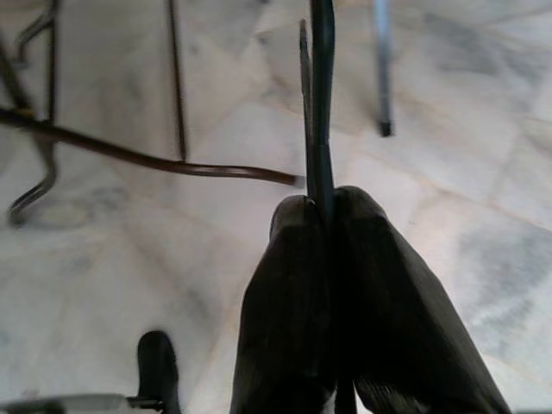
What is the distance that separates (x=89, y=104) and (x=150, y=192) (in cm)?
29.5

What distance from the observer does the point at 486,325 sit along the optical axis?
23.44 inches

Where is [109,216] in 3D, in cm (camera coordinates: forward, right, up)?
(73.8, -35.5, -2.6)

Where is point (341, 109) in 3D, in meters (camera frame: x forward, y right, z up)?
(0.725, 0.134, 0.199)

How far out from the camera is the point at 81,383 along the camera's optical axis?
657mm

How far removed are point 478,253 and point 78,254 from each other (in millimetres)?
785

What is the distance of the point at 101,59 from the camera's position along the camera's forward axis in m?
0.849

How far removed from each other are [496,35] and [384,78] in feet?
1.337

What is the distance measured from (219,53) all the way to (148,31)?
0.196m

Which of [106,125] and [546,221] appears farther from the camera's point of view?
[106,125]

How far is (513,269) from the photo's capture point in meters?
0.611

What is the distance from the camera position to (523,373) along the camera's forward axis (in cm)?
57.2

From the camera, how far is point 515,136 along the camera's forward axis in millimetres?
682

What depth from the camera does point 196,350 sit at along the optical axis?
638 mm

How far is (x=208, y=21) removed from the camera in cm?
83.9

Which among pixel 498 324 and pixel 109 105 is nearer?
pixel 498 324

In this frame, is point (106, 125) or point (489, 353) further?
point (106, 125)

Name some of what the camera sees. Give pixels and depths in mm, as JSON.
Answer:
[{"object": "tiled floor", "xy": [130, 249], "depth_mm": 707}]
